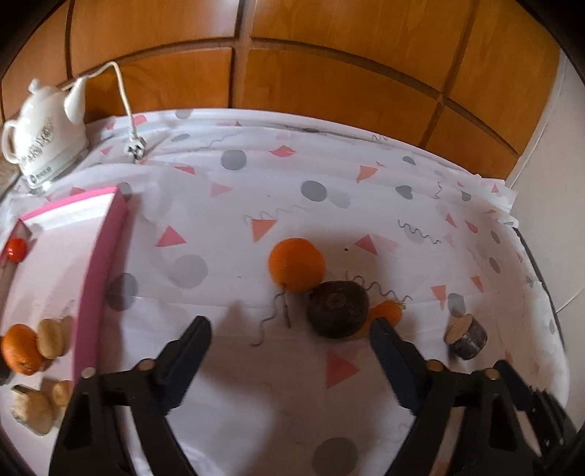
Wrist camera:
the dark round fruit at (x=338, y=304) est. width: 0.041 m
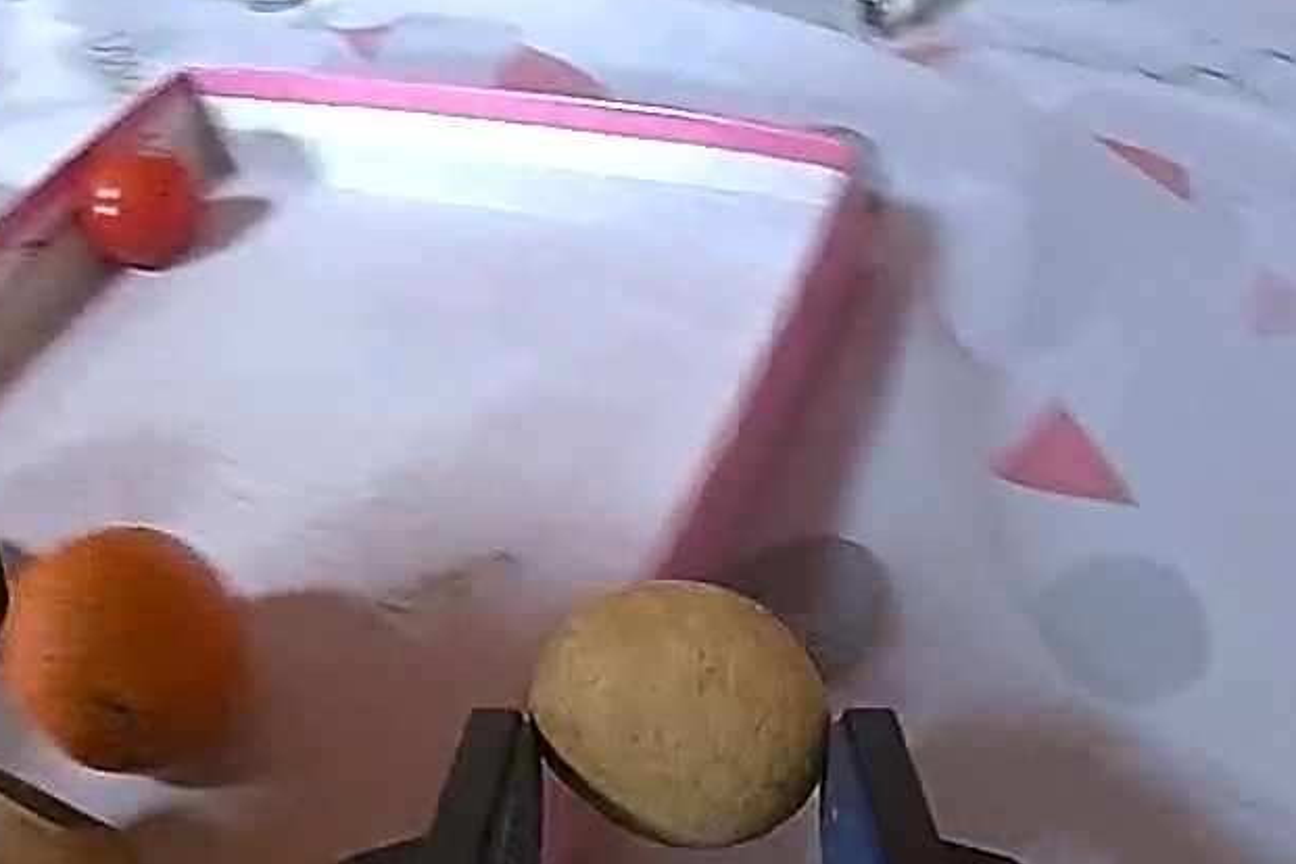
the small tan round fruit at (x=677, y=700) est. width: 0.028 m
